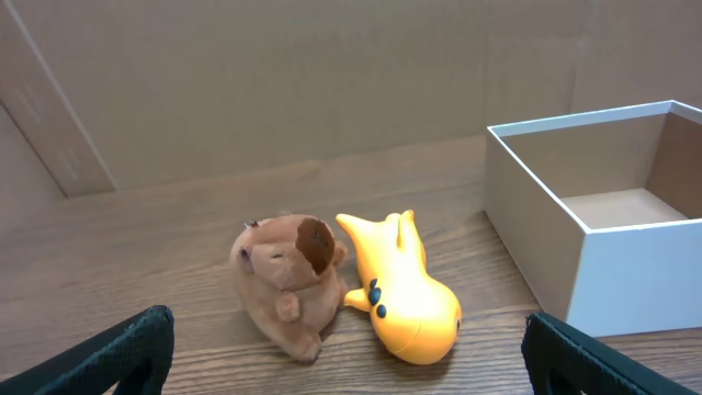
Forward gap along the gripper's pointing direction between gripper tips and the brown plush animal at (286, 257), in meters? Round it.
0.13 m
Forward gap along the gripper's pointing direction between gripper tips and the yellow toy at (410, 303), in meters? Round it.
0.11 m
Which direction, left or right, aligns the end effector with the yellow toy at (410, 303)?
Right
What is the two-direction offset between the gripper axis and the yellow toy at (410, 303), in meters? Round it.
Right: 0.04 m, down: 0.10 m
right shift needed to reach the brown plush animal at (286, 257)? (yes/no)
No
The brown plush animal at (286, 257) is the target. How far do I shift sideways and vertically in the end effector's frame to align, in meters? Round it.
Left: 0.05 m, down: 0.07 m
